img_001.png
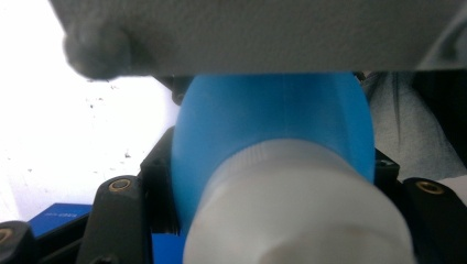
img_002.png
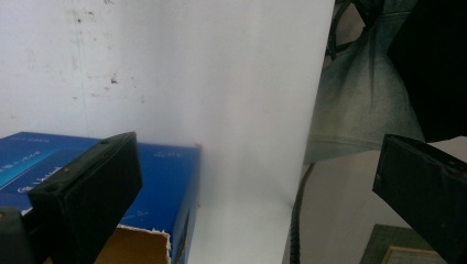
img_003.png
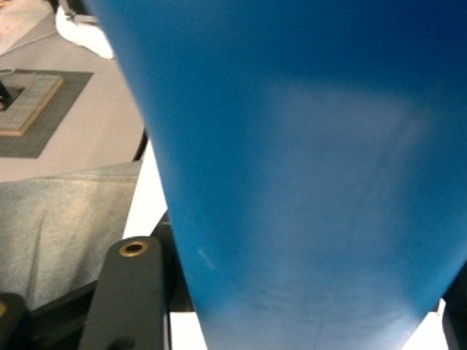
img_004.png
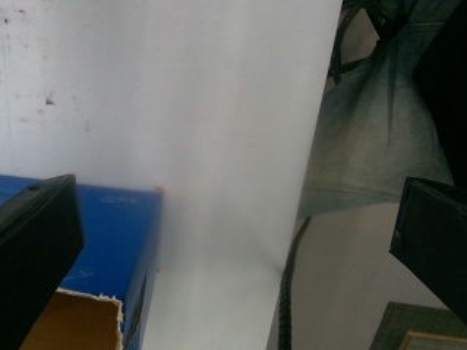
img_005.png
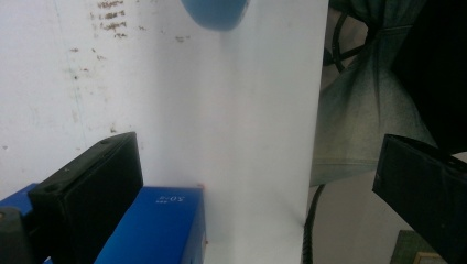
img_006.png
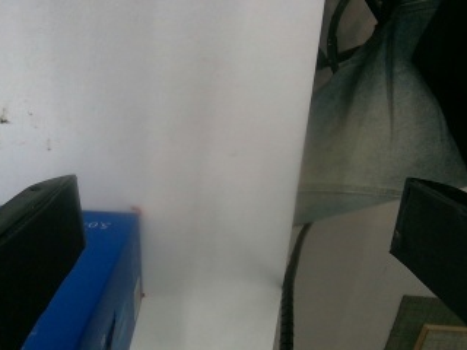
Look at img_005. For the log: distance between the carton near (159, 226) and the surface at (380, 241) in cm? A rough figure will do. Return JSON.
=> {"answer_cm": 120}
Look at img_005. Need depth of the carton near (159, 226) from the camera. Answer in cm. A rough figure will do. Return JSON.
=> {"answer_cm": 26}
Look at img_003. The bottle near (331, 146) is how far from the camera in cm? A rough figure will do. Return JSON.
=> {"answer_cm": 4}
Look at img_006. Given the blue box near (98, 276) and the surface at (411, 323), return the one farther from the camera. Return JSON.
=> {"answer": "surface at (411, 323)"}
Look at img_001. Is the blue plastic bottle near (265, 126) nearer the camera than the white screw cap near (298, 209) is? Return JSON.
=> {"answer": false}
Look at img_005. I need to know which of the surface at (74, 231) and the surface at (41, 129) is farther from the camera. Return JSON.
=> {"answer": "surface at (41, 129)"}
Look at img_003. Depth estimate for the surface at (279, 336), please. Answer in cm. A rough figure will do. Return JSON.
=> {"answer_cm": 7}
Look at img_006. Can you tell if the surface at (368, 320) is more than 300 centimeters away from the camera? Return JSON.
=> {"answer": false}
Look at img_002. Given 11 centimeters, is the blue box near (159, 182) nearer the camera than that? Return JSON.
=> {"answer": false}
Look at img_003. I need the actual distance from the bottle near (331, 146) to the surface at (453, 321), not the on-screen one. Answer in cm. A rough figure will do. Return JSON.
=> {"answer_cm": 6}
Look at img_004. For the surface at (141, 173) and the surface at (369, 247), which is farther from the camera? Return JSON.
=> {"answer": "surface at (369, 247)"}
